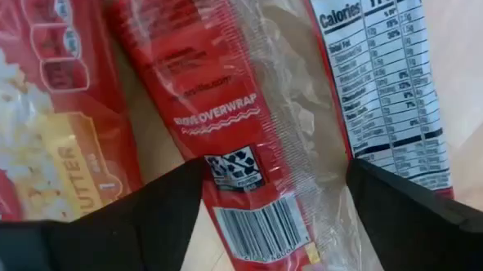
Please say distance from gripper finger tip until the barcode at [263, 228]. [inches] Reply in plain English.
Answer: Straight-line range from the fingertips to the barcode at [263, 228]: 0.9 in.
